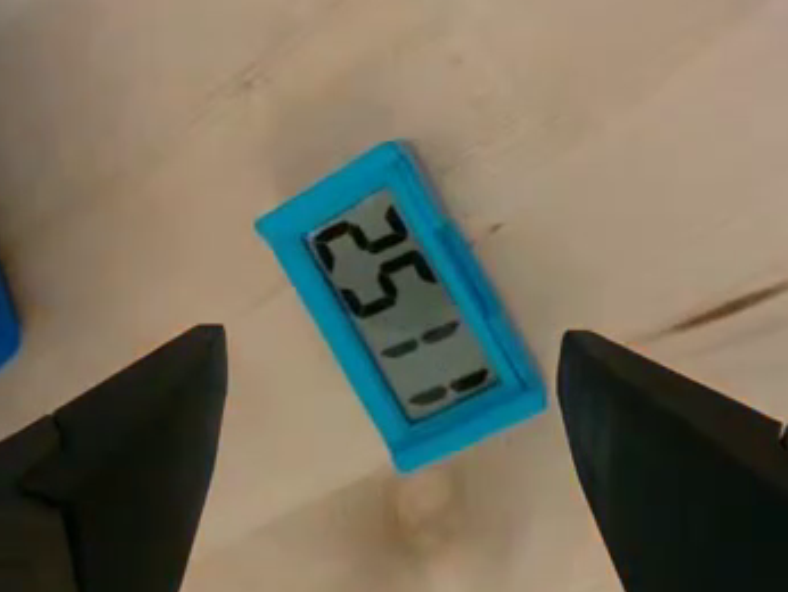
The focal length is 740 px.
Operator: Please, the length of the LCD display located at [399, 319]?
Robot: Probably 0.062 metres.
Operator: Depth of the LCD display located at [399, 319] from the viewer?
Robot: Looks like 0.154 metres.
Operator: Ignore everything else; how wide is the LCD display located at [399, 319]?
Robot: Maybe 0.037 metres.
